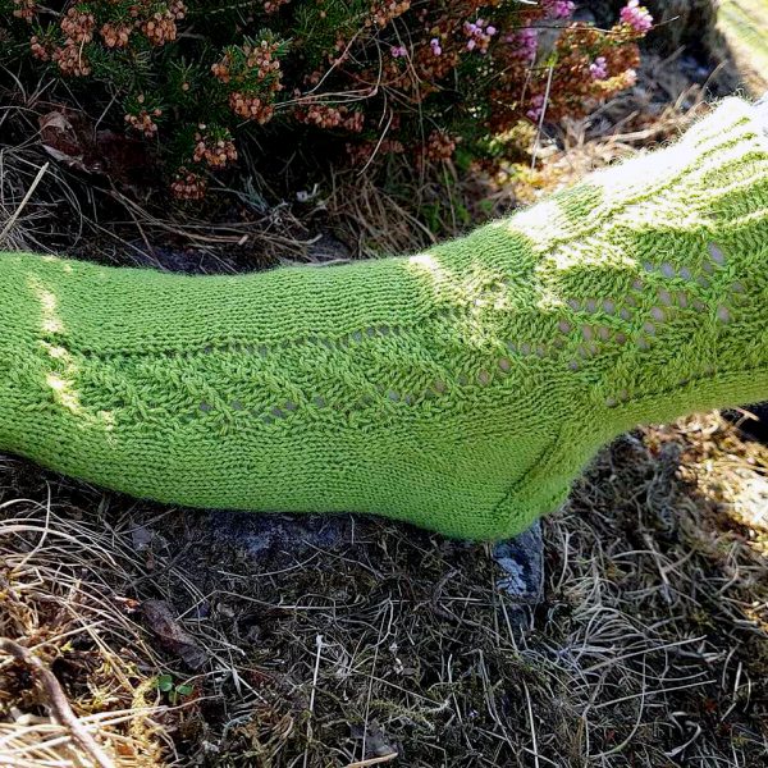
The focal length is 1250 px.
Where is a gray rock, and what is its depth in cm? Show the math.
Location: (522, 566)
Edge pixels: (521, 602), (525, 531)
Span in pixels = √((525 − 521)² + (602 − 531)²) = 71 px
Physical span ≈ 2.9 cm
Depth = focal length × physical span ÷ span in pixels = 1250 × 2.9 ÷ 71 = 51.1 cm
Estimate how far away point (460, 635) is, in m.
0.478
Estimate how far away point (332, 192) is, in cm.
57.9
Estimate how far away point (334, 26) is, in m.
0.496
